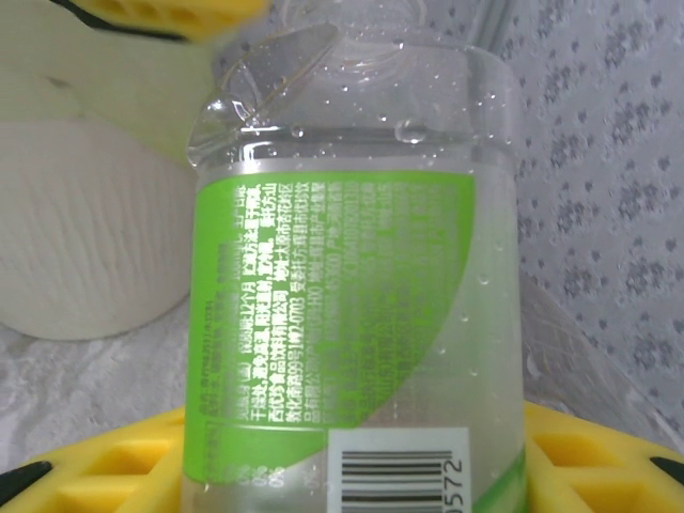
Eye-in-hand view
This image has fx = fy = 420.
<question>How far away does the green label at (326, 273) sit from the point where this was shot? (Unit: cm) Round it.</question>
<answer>6 centimetres</answer>
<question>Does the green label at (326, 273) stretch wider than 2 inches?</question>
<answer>No</answer>
